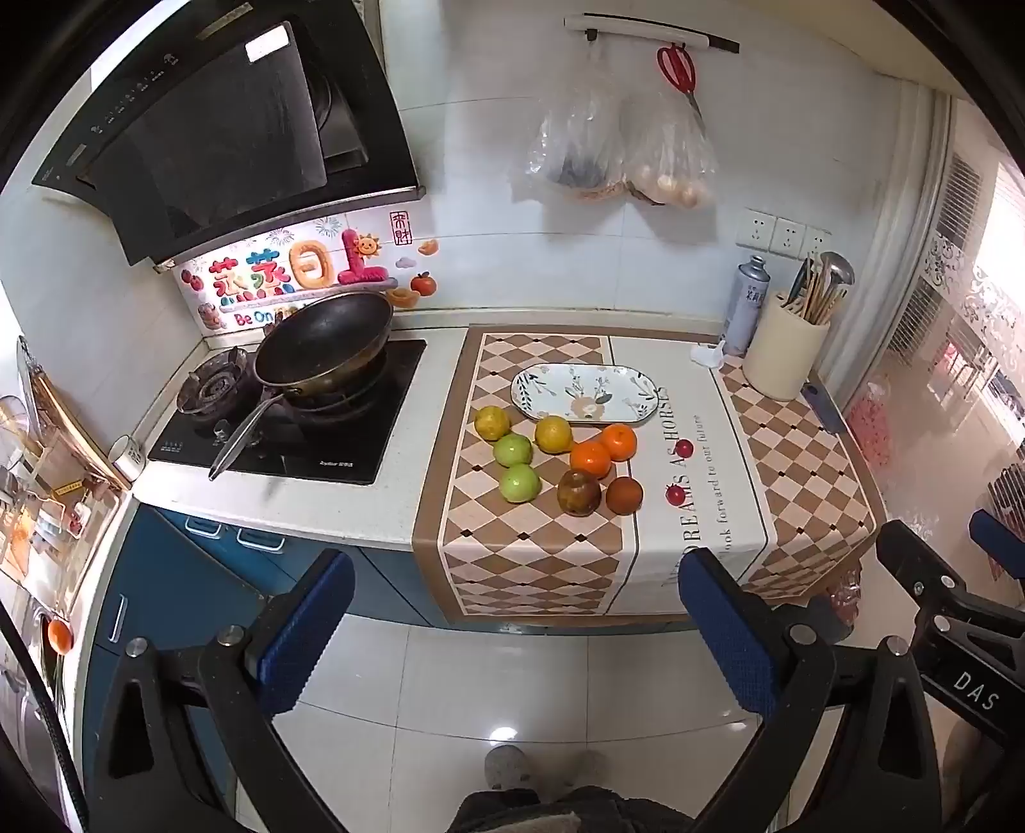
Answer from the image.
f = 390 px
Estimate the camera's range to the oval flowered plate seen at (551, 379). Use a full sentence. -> The camera sees the oval flowered plate seen at (551, 379) at a depth of 77.6 cm.
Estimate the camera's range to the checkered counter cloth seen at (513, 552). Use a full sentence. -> The camera sees the checkered counter cloth seen at (513, 552) at a depth of 55.4 cm.
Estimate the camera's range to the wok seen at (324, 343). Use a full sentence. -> The camera sees the wok seen at (324, 343) at a depth of 79.0 cm.
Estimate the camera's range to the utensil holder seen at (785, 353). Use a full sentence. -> The camera sees the utensil holder seen at (785, 353) at a depth of 65.2 cm.
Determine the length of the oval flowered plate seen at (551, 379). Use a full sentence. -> The span of the oval flowered plate seen at (551, 379) along its longest direction is 28.3 cm.
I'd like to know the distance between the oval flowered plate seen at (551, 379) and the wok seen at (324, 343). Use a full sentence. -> Going straight from the oval flowered plate seen at (551, 379) to the wok seen at (324, 343) covers 50.9 cm.
